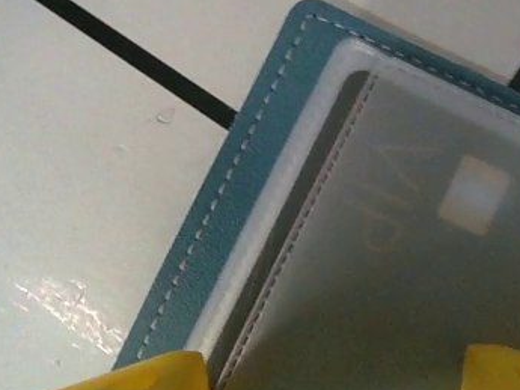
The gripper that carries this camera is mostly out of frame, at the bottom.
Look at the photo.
From the lens, the tucked card at (501, 261) is about 0.095 meters away.
To line the gripper up with the tucked card at (501, 261), it needs to move 0.027 meters right.
